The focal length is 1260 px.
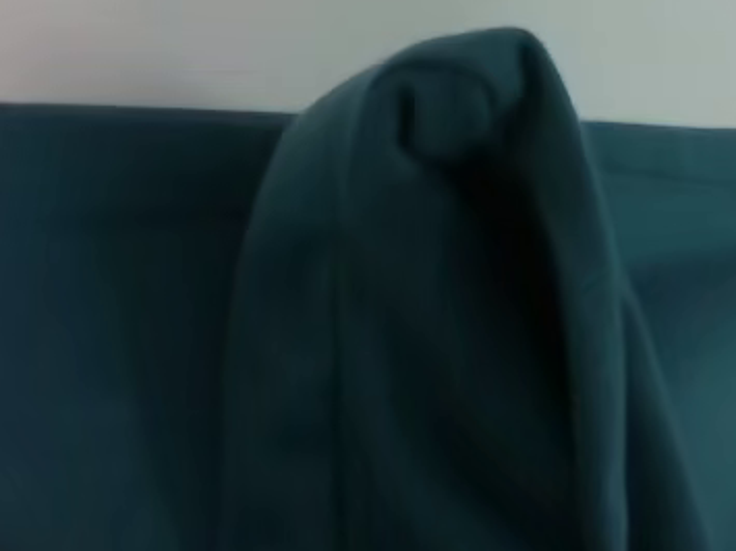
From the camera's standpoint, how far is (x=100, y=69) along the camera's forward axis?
250 mm

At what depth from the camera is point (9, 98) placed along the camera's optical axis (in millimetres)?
237

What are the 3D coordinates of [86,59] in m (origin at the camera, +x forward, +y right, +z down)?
(0.249, -0.055, -0.042)

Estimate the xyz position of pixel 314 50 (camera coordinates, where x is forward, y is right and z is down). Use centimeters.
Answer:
(28.2, -1.2, -5.0)

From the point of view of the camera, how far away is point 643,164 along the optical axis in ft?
1.107

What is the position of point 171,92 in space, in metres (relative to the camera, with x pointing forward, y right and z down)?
(0.256, -0.040, -0.037)

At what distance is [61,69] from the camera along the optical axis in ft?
0.804

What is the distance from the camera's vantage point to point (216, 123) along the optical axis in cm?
25.8

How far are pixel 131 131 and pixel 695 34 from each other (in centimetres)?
19.1

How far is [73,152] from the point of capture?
242mm

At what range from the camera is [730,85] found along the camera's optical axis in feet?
1.208

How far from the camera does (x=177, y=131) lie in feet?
0.829

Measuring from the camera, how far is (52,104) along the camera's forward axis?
0.241 m
